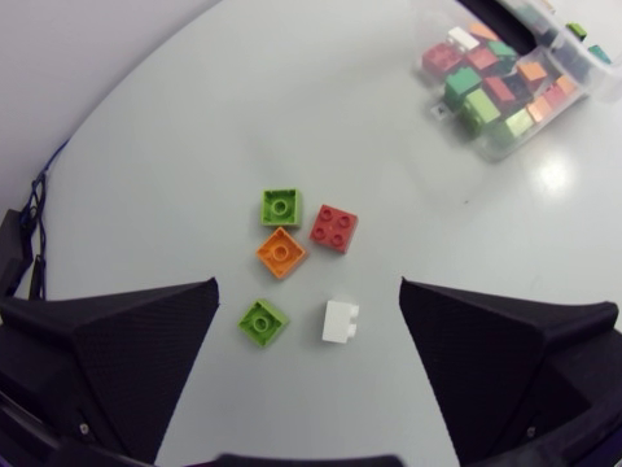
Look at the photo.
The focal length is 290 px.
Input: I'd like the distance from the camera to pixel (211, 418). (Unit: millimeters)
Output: I'd say 260 millimeters.
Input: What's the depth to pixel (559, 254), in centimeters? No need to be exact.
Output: The camera is 21 centimeters from pixel (559, 254).
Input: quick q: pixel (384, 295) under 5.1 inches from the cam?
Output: No.
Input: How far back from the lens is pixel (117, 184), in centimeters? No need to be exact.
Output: 33 centimeters.
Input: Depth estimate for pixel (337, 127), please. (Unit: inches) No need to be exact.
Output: Its depth is about 11 inches.
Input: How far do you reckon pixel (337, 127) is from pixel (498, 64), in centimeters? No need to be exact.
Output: approx 18 centimeters
